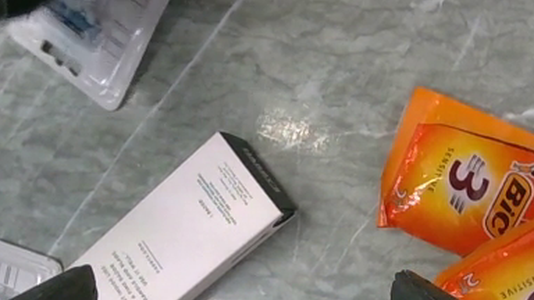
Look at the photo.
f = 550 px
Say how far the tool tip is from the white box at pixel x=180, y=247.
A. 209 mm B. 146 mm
B
